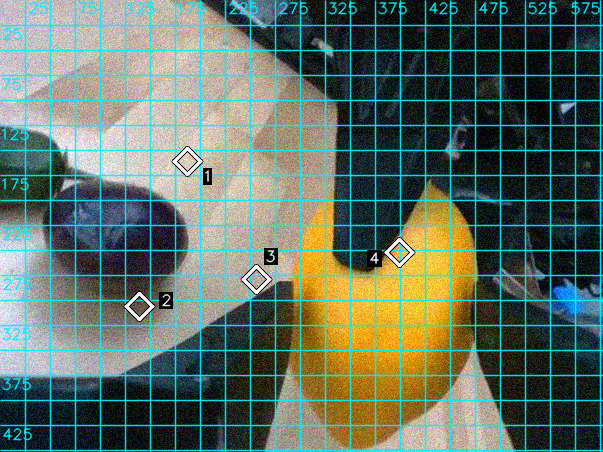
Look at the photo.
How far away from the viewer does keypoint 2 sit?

9.4 inches

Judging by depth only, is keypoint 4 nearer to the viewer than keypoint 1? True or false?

true

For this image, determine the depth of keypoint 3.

11.8 inches

